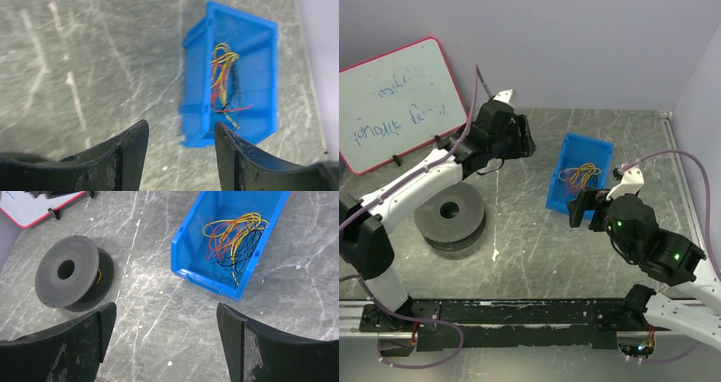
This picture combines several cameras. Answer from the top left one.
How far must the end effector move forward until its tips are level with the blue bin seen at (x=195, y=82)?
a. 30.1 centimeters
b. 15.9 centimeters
b.
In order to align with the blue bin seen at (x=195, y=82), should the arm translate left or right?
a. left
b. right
b.
